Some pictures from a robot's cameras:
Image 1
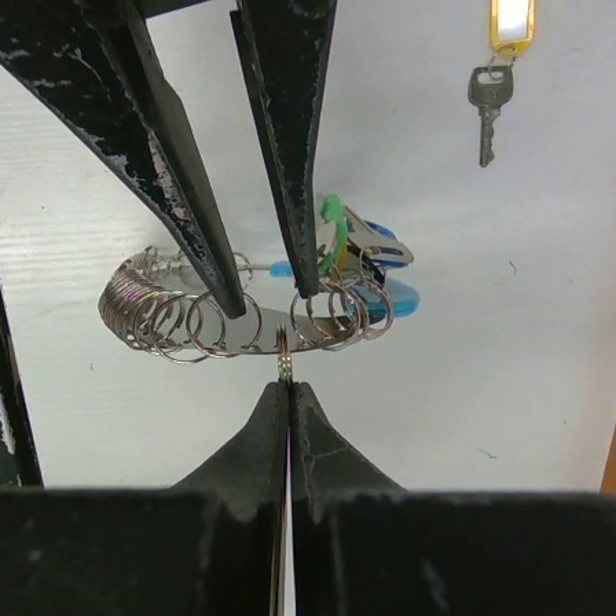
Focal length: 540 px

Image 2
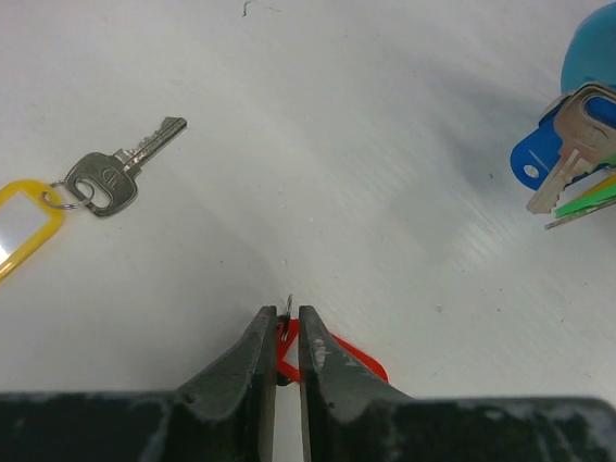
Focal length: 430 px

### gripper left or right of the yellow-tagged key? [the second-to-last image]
left

